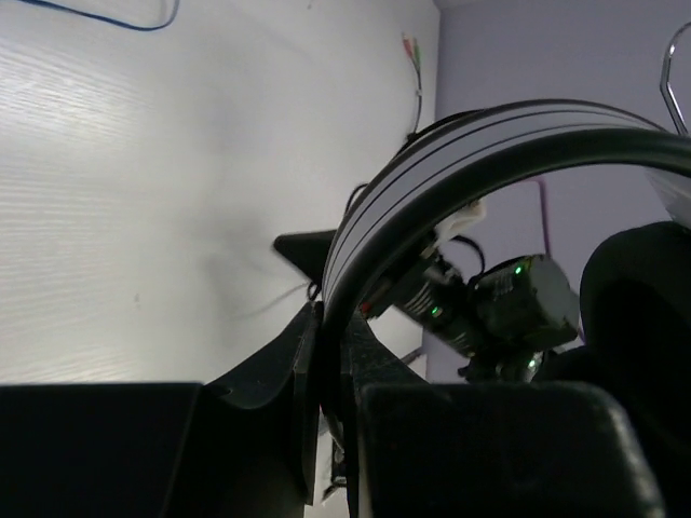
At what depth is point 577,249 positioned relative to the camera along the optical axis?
0.783 metres

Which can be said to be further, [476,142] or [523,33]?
[523,33]

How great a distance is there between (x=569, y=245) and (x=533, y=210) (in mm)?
92

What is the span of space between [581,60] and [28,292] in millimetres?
882

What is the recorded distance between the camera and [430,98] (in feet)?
2.793

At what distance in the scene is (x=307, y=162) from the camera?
50.6 centimetres

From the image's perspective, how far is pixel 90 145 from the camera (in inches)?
11.29

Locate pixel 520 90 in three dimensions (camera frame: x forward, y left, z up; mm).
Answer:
(808, -332, 337)

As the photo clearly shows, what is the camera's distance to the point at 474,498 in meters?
0.029

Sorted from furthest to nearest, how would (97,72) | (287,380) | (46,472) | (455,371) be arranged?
(455,371), (97,72), (287,380), (46,472)

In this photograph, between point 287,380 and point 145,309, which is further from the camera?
point 145,309

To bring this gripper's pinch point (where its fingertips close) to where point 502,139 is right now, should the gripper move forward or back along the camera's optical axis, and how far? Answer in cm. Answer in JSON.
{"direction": "back", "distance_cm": 4.7}

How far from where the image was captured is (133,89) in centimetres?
31.0

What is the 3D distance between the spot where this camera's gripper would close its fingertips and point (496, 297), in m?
0.217

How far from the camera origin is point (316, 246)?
1.149 feet

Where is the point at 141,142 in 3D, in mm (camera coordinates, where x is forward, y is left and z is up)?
(320, 158, 93)

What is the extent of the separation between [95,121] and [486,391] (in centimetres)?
33.4

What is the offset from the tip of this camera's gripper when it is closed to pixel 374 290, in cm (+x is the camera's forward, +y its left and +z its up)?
(19.2, -2.6, -0.5)

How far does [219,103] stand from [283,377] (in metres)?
0.359

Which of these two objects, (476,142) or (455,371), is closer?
(476,142)

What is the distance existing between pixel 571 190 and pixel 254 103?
2.052 ft

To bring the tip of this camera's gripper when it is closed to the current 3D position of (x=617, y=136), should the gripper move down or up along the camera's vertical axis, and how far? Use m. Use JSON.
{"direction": "up", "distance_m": 0.045}

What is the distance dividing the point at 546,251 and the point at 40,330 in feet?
2.607

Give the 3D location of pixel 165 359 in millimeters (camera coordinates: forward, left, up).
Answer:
(355, 154, -80)

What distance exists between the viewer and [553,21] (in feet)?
2.534

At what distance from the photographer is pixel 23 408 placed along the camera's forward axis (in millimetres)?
34

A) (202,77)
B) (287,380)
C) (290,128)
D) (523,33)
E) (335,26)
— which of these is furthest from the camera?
(523,33)
